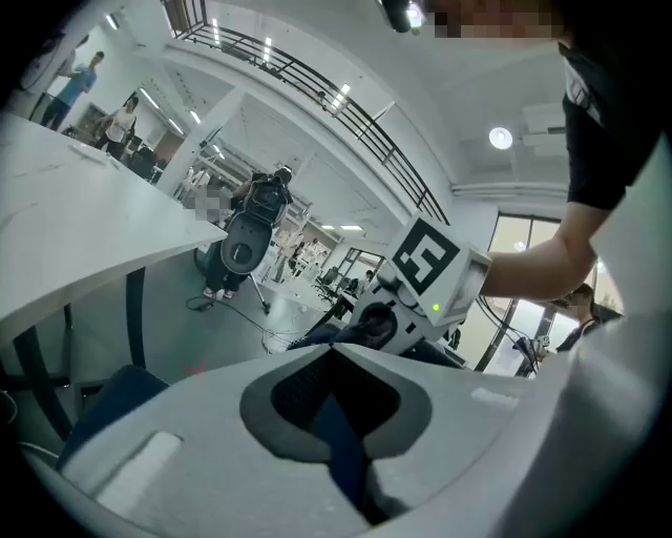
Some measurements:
Q1. Depth-wise, the point at (290, 140) or the point at (234, 156): which comes first?
A1. the point at (234, 156)

Q2. From where the camera stands, is the point at (312, 132) or the point at (387, 182) closer?
A2. the point at (312, 132)

Q3. The point at (459, 272) vs the point at (386, 324): is the first one nearer the camera? Reply YES or NO.
A3. YES

Q4. Is the point at (295, 165) nearer than 2.1 metres to the camera or not? Reply YES or NO.
A4. NO

Q5. Any idea how far the point at (295, 165) is from the point at (386, 324)?
A5. 4.5 metres

